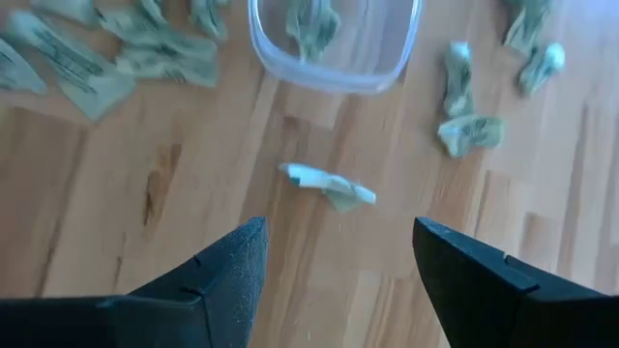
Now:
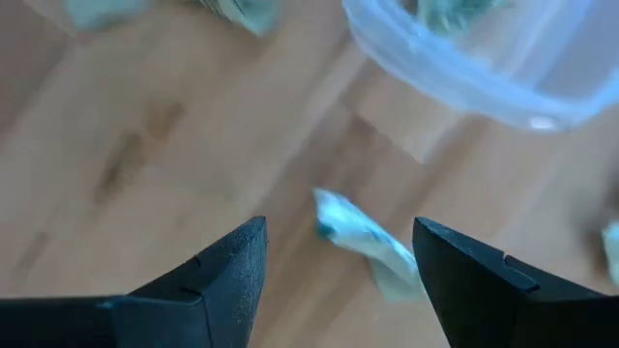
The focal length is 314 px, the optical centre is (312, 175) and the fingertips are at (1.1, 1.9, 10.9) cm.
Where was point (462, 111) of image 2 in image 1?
[340, 94]
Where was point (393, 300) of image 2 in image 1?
[344, 210]
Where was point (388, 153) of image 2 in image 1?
[311, 129]
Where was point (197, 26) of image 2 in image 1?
[170, 92]
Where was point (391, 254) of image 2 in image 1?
[334, 181]
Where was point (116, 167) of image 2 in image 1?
[149, 196]
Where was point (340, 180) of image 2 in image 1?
[291, 154]
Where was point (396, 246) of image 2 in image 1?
[335, 175]
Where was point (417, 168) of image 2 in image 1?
[330, 133]
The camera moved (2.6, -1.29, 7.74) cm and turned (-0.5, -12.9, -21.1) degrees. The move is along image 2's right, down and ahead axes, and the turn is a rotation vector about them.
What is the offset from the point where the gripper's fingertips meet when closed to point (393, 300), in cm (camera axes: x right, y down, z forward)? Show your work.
Match in image 1: (344, 210)
Lens distortion: small
With the camera's turn undone = (344, 210) rotated by (0.5, 12.9, 21.1) degrees = (401, 232)
Parallax in y = 232 - 300 = -68 px
Pixels from centre = 232 - 175 = 57 px
Depth = (focal length * move down - pixels from centre * move ahead) / parallax = (314 * (-1.29) - 57 * 7.74) / (-68) = (-405.06 - 441.18) / (-68) = -846.24 / (-68) = 12.4 cm
Right of the camera = (x - centre x) * depth / focal length = (393 - 312) * 12.4 / 314 = 3.2 cm
Down from the camera = (y - centre y) * depth / focal length = (300 - 175) * 12.4 / 314 = 4.9 cm
Offset = (right, down, depth) - fingertips = (3.2, 4.9, 12.4) - (1.1, 1.9, 10.9) = (2.1, 3.0, 1.5) cm
Between the fingers? no
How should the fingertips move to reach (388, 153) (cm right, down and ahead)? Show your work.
Match in image 1: (311, 129)
Lens distortion: small
With the camera's turn undone = (311, 129) rotated by (0.5, 12.9, 21.1) degrees = (399, 141)
Parallax in y = 141 - 153 = -12 px
Pixels from centre = 141 - 175 = -34 px
Depth = (focal length * move down - pixels from centre * move ahead) / parallax = (314 * (-1.29) - (-34) * 7.74) / (-12) = (-405.06 - (-263.16)) / (-12) = -141.9 / (-12) = 11.8 cm
Right of the camera = (x - centre x) * depth / focal length = (388 - 312) * 11.8 / 314 = 2.9 cm
Down from the camera = (y - centre y) * depth / focal length = (153 - 175) * 11.8 / 314 = -0.8 cm
Offset = (right, down, depth) - fingertips = (2.9, -0.8, 11.8) - (1.1, 1.9, 10.9) = (1.8, -2.7, 0.9) cm
Between the fingers? no
